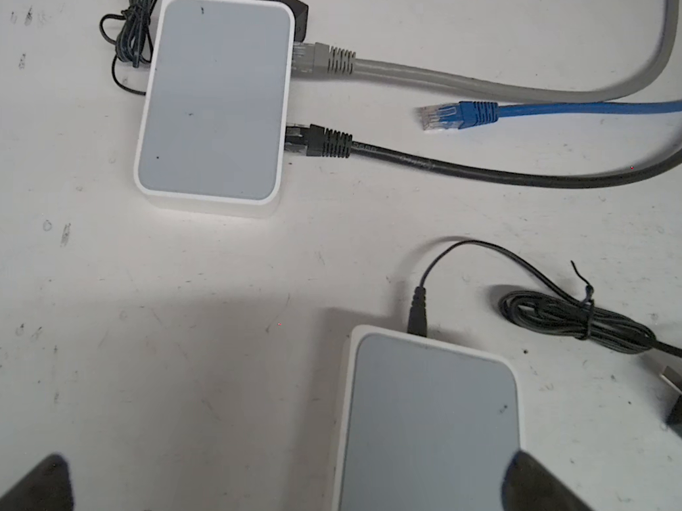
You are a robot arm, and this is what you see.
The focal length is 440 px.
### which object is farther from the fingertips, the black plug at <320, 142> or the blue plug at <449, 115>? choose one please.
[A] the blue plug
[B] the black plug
A

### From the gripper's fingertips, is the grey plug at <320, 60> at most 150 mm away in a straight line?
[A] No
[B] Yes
A

